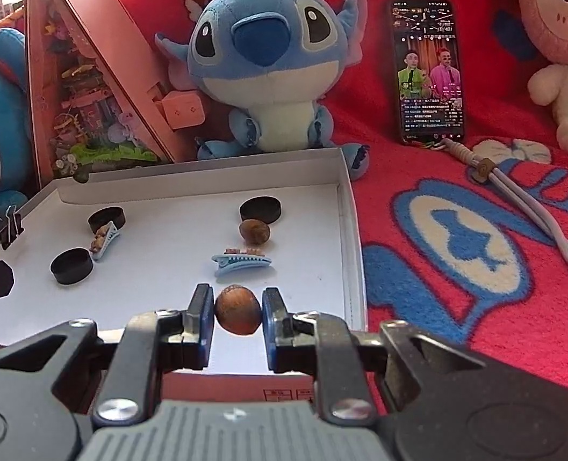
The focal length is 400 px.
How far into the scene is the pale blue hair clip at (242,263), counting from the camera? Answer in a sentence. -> The depth of the pale blue hair clip at (242,263) is 10 inches.
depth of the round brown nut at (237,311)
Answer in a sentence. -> Looking through the camera, the round brown nut at (237,311) is about 5 inches away.
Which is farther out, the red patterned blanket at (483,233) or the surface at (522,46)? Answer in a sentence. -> Comparing how far the red patterned blanket at (483,233) and the surface at (522,46) are from the camera, the farther is the surface at (522,46).
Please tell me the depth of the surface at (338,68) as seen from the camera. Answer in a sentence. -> The camera sees the surface at (338,68) at a depth of 13 inches.
